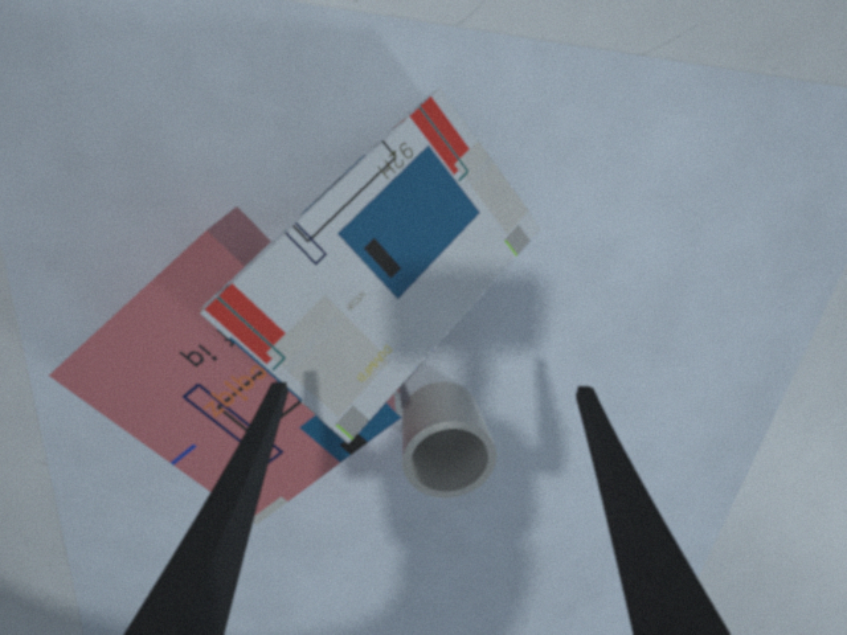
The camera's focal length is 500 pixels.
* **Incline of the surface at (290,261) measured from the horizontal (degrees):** 25
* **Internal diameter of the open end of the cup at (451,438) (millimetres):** 39
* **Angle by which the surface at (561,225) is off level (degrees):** 0
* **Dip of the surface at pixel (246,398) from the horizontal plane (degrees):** 0
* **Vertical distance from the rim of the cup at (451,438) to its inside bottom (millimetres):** 34
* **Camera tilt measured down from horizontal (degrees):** 66
